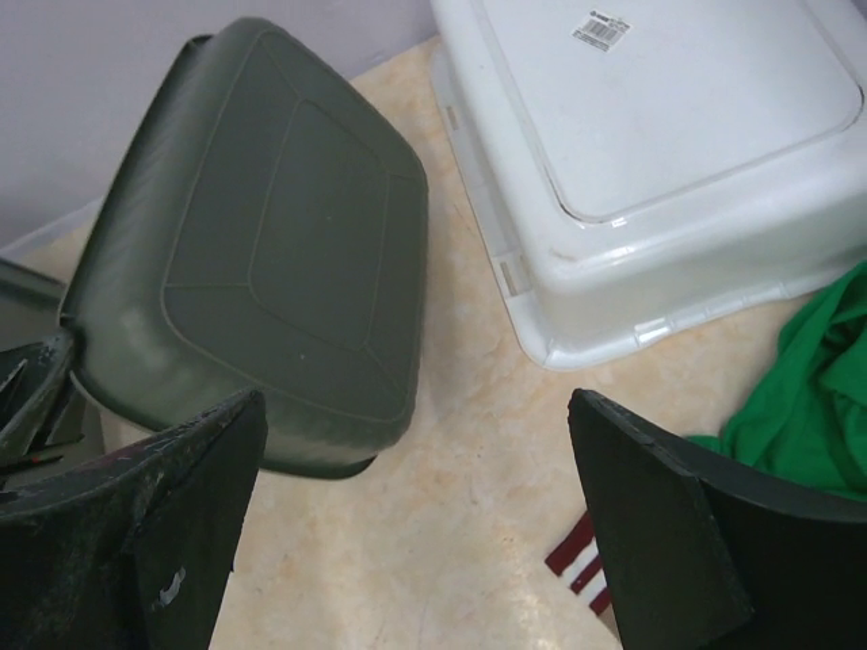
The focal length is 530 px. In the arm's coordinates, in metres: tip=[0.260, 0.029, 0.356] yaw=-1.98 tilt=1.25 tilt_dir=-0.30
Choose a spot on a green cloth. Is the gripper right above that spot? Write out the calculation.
Green cloth: pixel (799, 429)
Going straight down, the gripper lands at: (552, 485)
Error right in the picture ~ 0.189 m
Error up in the picture ~ 0.034 m
Picture right, in the arm's axes = (cos(yaw), sin(yaw)) = (cos(-1.98), sin(-1.98)) = (-0.398, -0.917)
Picture up, in the arm's axes = (-sin(yaw), cos(yaw)) = (0.917, -0.398)
Move = error right * picture right + error up * picture up = 0.189 * (-0.398, -0.917) + 0.034 * (0.917, -0.398) = (-0.044, -0.187) m
New position = tip + move = (0.260, 0.029) + (-0.044, -0.187) = (0.216, -0.158) m
Length of the move = sqrt((-0.044)**2 + (-0.187)**2) = 0.192 m
Lined up (within 0.02 m)? 0.192 >= 0.02, so no
